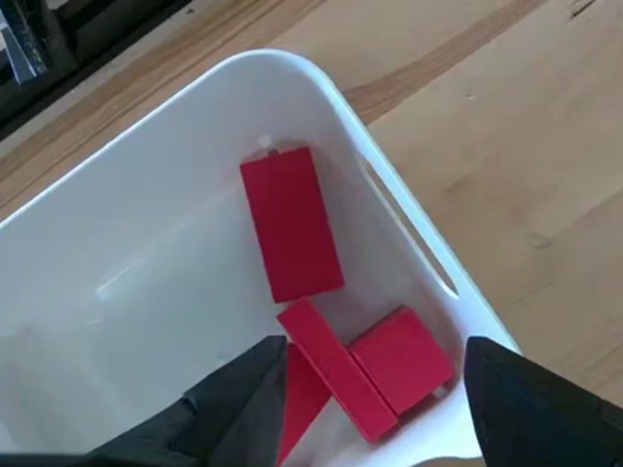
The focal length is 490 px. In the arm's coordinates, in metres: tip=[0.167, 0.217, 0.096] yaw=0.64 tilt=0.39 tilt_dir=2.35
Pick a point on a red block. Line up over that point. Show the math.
Red block: pixel (286, 206)
Where the gripper would land: (377, 332)
Offset right in the picture ≈ -0.037 m
Offset up in the picture ≈ 0.052 m
Picture right, in the arm's axes = (cos(yaw), sin(yaw)) = (cos(0.64), sin(0.64)) = (0.802, 0.597)
Picture up, in the arm's axes = (-sin(yaw), cos(yaw)) = (-0.597, 0.802)
Move = offset right × picture right + offset up × picture up = -0.037 × (0.802, 0.597) + 0.052 × (-0.597, 0.802) = (-0.061, 0.020) m
Goal = tip + move = (0.167, 0.217) + (-0.061, 0.020) = (0.106, 0.237) m
Distance to move = √((-0.061)² + 0.020²) = 0.064 m
Lined up before moving (within 0.02 m)? 0.064 ≥ 0.02, so no
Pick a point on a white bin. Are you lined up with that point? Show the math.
White bin: pixel (65, 327)
Where the gripper would land: (377, 332)
Offset right in the picture ≈ -0.142 m
Offset up in the picture ≈ 0.001 m
Picture right, in the arm's axes = (cos(yaw), sin(yaw)) = (cos(0.64), sin(0.64)) = (0.802, 0.597)
Picture up, in the arm's axes = (-sin(yaw), cos(yaw)) = (-0.597, 0.802)
Move = offset right × picture right + offset up × picture up = -0.142 × (0.802, 0.597) + 0.001 × (-0.597, 0.802) = (-0.114, -0.084) m
Goal = tip + move = (0.167, 0.217) + (-0.114, -0.084) = (0.053, 0.133) m
Distance to move = √((-0.114)² + (-0.084)²) = 0.142 m
Lined up (within 0.02 m)? 0.142 ≥ 0.02, so no
